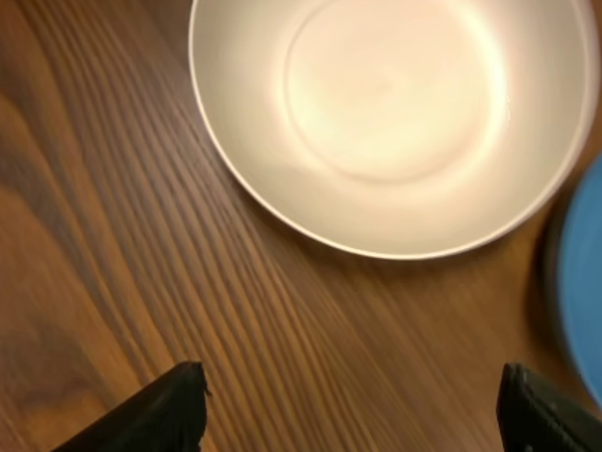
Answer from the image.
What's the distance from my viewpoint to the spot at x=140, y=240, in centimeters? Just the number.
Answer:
26.1
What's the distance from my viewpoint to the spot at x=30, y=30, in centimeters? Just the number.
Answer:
26.8
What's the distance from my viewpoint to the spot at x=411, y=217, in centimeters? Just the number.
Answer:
25.0
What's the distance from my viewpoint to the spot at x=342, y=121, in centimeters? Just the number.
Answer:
26.5
